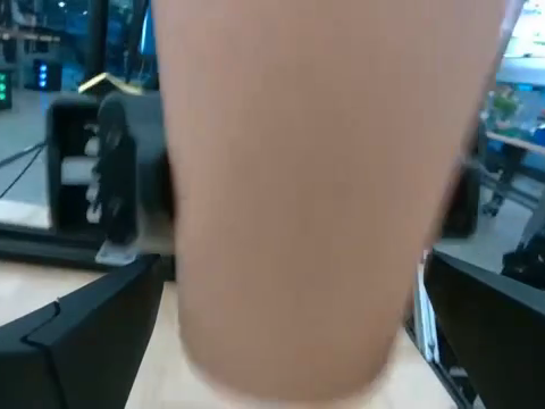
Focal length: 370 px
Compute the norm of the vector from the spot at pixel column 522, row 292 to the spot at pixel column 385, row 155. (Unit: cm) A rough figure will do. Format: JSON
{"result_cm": 5}
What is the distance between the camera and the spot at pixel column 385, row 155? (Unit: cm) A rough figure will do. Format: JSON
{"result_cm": 7}
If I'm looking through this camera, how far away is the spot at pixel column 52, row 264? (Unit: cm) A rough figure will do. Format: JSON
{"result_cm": 48}
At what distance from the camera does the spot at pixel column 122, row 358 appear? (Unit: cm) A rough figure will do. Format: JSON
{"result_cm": 8}
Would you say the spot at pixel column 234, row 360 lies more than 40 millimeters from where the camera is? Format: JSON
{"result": true}
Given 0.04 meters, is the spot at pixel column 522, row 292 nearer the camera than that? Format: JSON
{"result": false}
